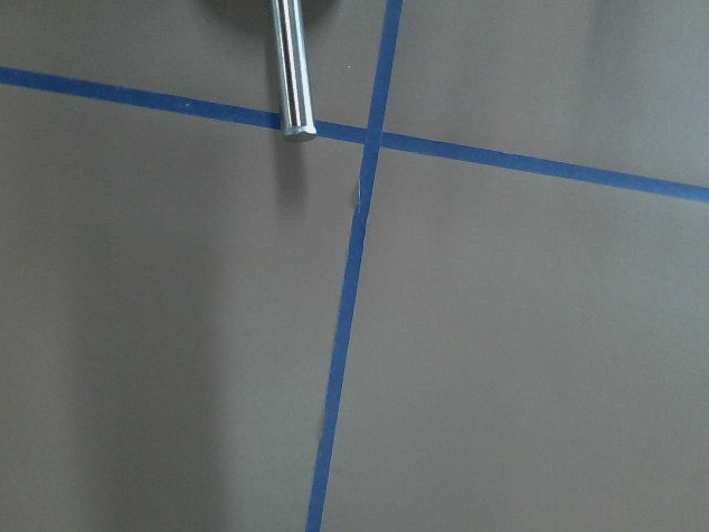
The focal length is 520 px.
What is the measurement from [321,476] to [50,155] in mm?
269

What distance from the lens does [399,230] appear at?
34.2 centimetres

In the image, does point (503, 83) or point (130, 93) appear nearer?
point (130, 93)

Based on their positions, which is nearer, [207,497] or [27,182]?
[27,182]

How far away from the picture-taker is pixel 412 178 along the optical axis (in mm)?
340

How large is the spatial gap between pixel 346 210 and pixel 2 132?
0.700 feet

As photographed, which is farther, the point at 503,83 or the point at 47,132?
the point at 503,83

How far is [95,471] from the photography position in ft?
1.099

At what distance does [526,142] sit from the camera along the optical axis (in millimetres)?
345

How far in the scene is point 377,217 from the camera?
340mm

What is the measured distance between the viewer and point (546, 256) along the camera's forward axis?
35.4 cm

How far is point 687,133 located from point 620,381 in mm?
180

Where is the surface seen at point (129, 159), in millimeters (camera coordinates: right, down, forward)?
(-140, -66, 320)

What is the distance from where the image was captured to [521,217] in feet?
1.147

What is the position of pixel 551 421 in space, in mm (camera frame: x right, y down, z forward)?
(139, 110, 366)

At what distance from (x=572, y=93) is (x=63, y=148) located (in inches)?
12.91

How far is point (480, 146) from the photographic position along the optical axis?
34.3 cm

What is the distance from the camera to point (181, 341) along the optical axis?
1.095 feet

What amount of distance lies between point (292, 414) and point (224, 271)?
0.106 meters

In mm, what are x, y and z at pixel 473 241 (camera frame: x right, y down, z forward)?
(80, -16, 348)

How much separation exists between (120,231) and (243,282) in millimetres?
82
